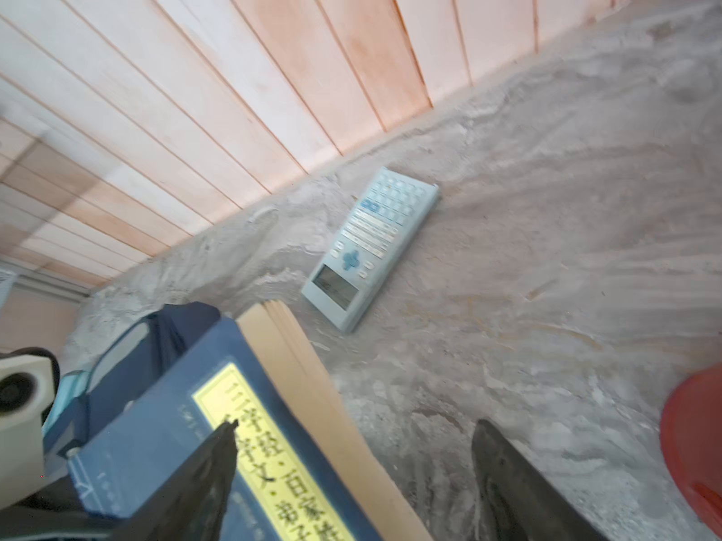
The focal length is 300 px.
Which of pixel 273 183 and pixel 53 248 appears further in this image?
pixel 53 248

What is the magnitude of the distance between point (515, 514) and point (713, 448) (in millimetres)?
160

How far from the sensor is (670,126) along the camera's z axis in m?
0.229

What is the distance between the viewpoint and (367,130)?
0.415 meters

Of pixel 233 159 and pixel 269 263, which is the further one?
pixel 233 159

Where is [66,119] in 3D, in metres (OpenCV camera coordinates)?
(-0.391, -0.188, 0.387)

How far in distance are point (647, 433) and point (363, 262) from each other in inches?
8.84

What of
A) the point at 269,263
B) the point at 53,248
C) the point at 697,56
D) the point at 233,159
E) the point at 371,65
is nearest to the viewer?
the point at 697,56

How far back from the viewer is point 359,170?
38.3cm

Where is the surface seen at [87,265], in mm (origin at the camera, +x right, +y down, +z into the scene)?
(-617, -10, 668)

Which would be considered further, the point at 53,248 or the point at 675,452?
the point at 53,248

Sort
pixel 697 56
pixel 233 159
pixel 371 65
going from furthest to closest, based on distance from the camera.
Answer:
pixel 233 159, pixel 371 65, pixel 697 56

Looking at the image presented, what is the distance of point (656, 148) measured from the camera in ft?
0.750

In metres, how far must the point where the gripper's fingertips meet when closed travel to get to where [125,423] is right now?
0.109

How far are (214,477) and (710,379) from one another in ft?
0.798

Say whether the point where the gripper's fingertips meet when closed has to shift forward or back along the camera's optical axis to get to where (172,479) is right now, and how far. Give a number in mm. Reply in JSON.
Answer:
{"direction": "back", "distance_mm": 25}

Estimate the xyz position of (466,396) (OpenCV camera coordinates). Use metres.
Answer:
(0.078, 0.088, 0.230)

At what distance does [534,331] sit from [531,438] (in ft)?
0.219

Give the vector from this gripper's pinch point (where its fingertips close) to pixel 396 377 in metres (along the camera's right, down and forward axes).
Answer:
(0.034, 0.037, 0.166)

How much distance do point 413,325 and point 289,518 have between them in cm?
18.0

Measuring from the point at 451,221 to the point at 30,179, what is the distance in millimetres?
641

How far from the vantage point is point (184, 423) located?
11.9cm

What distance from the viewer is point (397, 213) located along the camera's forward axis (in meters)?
0.306

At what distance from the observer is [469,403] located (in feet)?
0.746

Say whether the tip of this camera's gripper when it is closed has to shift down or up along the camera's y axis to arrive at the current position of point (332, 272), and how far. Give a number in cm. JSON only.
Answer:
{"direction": "up", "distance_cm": 4.6}

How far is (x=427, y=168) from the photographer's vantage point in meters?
0.330

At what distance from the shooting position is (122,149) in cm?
42.7
